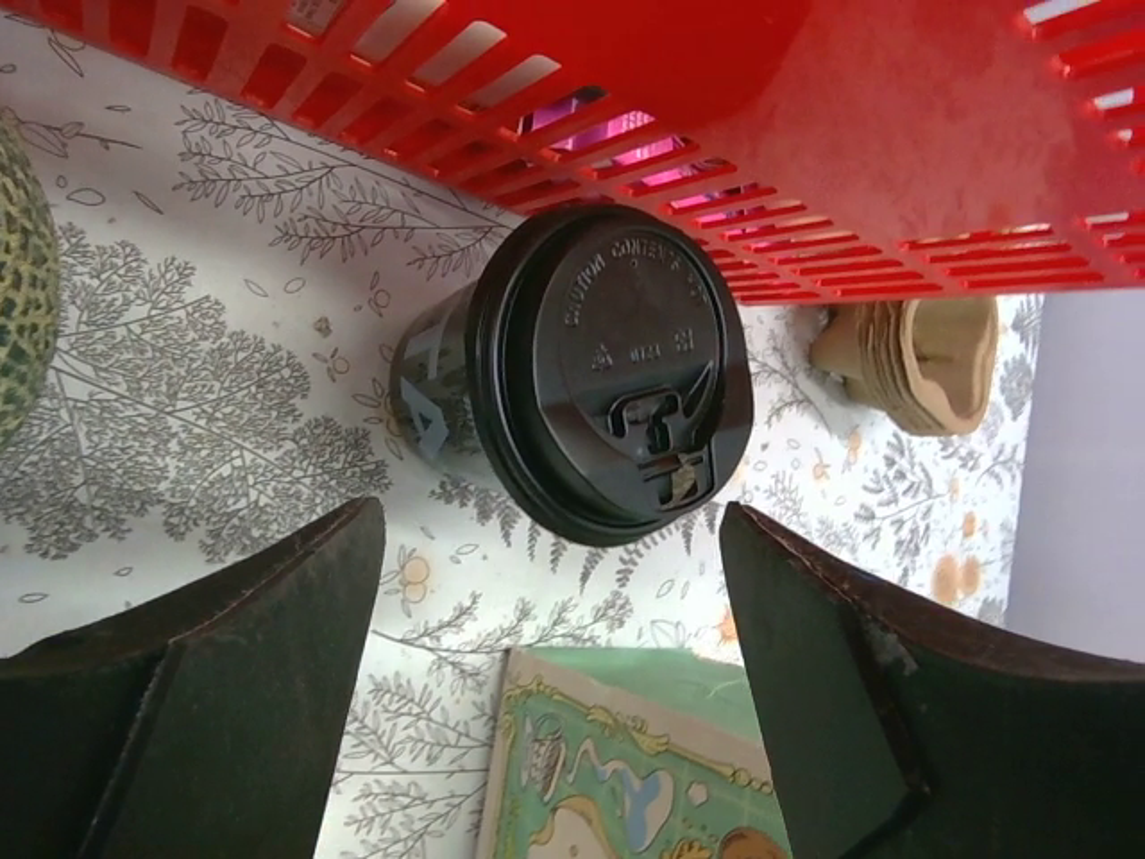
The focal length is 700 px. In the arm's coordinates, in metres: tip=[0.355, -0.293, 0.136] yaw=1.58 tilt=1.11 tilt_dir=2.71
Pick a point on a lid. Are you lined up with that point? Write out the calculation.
Lid: pixel (610, 380)
Going straight down, the gripper lands at: (335, 504)
Offset right in the picture ≈ 0.024 m
Offset up in the picture ≈ 0.033 m
Picture right, in the arm's axes = (cos(yaw), sin(yaw)) = (cos(1.58), sin(1.58)) = (-0.009, 1.000)
Picture up, in the arm's axes = (-sin(yaw), cos(yaw)) = (-1.000, -0.009)
Move = offset right × picture right + offset up × picture up = 0.024 × (-0.009, 1.000) + 0.033 × (-1.000, -0.009) = (-0.033, 0.024) m
Goal = tip + move = (0.355, -0.293) + (-0.033, 0.024) = (0.322, -0.269) m
Distance to move = √((-0.033)² + 0.024²) = 0.041 m
Lined up (within 0.02 m)? 0.041 ≥ 0.02, so no
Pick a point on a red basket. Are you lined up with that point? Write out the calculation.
Red basket: pixel (868, 151)
Going straight down, the gripper lands at: (335, 504)
Offset right in the picture ≈ 0.074 m
Offset up in the picture ≈ 0.092 m
Picture right, in the arm's axes = (cos(yaw), sin(yaw)) = (cos(1.58), sin(1.58)) = (-0.009, 1.000)
Picture up, in the arm's axes = (-sin(yaw), cos(yaw)) = (-1.000, -0.009)
Move = offset right × picture right + offset up × picture up = 0.074 × (-0.009, 1.000) + 0.092 × (-1.000, -0.009) = (-0.093, 0.073) m
Goal = tip + move = (0.355, -0.293) + (-0.093, 0.073) = (0.262, -0.220) m
Distance to move = √((-0.093)² + 0.073²) = 0.118 m
Lined up (within 0.02 m)? 0.118 ≥ 0.02, so no
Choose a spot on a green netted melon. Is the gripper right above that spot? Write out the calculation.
Green netted melon: pixel (29, 255)
Going straight down, the gripper lands at: (335, 504)
Offset right in the picture ≈ -0.090 m
Offset up in the picture ≈ 0.046 m
Picture right, in the arm's axes = (cos(yaw), sin(yaw)) = (cos(1.58), sin(1.58)) = (-0.009, 1.000)
Picture up, in the arm's axes = (-sin(yaw), cos(yaw)) = (-1.000, -0.009)
Move = offset right × picture right + offset up × picture up = -0.090 × (-0.009, 1.000) + 0.046 × (-1.000, -0.009) = (-0.045, -0.090) m
Goal = tip + move = (0.355, -0.293) + (-0.045, -0.090) = (0.310, -0.383) m
Distance to move = √((-0.045)² + (-0.090)²) = 0.101 m
Lined up (within 0.02 m)? 0.101 ≥ 0.02, so no
